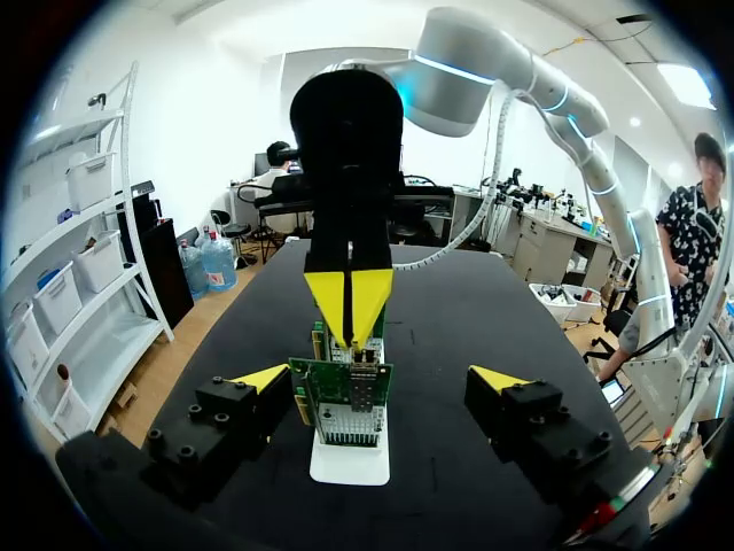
Q1. Out of point (457, 154) and point (210, 142), which one is the farther away?
A1. Point (457, 154) sits farther back.

Q2. Is point (403, 332) out past 0.6 metres from the camera?
A2. nope

Q3. What distance is there between point (438, 145) and point (403, 332)? Roughly is fine.
A3. I get 2.9 metres.

Q4. What's the camera depth reading for point (438, 145)? Roughly is fine.
A4. Its depth is about 2.6 metres.

